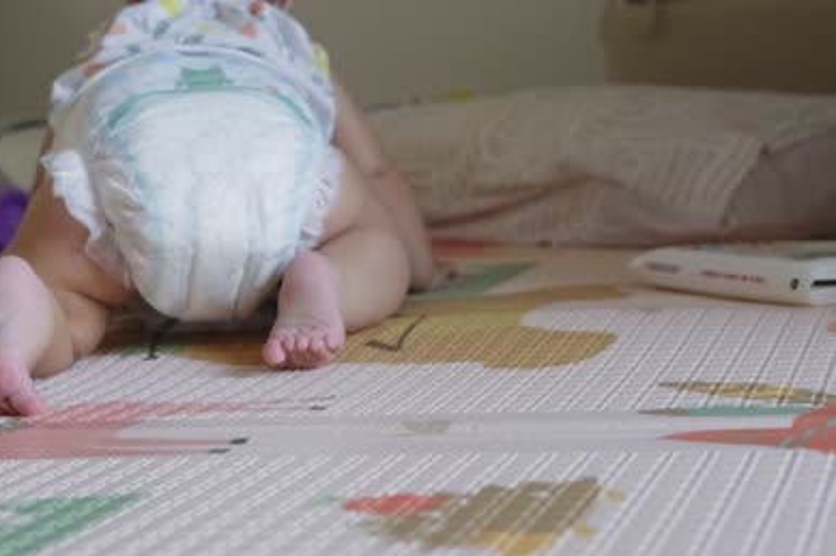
**Question:** what depth is the white disposable diaper located at (196, 196) at
Answer in m. Round it. Answer in JSON.
**Answer:** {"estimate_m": 1.5}

**Question:** what depth is the spot at (278, 265) at
Answer in m. Round it. Answer in JSON.
**Answer:** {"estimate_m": 1.5}

**Question:** what depth is the spot at (160, 28) at
Answer in m. Round it. Answer in JSON.
**Answer:** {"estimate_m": 1.6}

**Question:** what depth is the spot at (604, 237) at
Answer in m. Round it. Answer in JSON.
**Answer:** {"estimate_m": 2.0}

